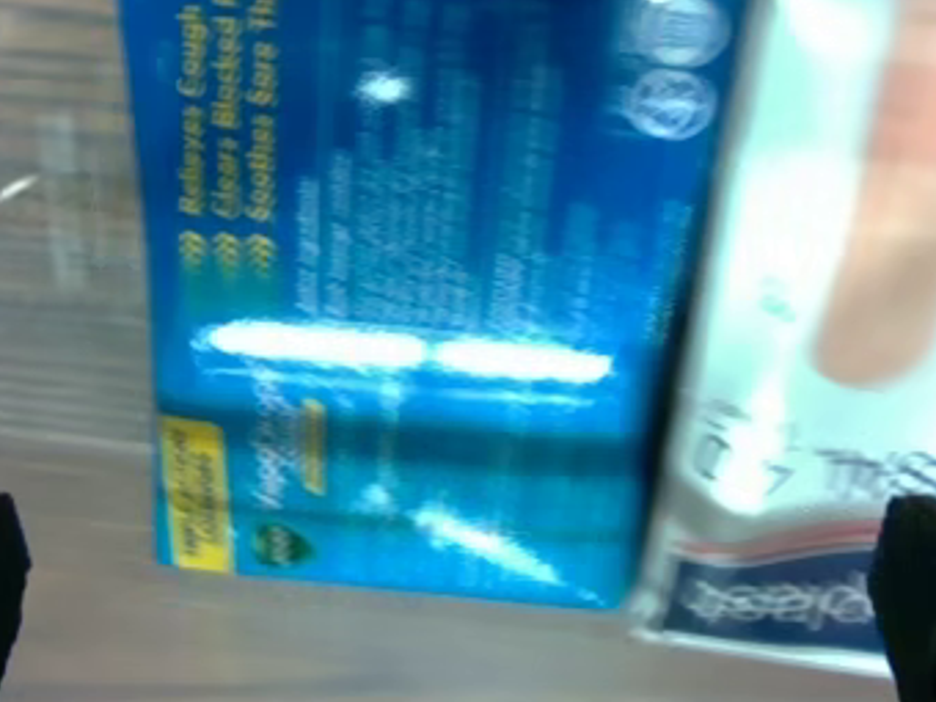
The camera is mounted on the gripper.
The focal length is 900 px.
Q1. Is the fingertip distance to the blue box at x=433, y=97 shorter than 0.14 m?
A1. yes

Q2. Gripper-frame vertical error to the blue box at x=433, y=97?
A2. up: 0.036 m

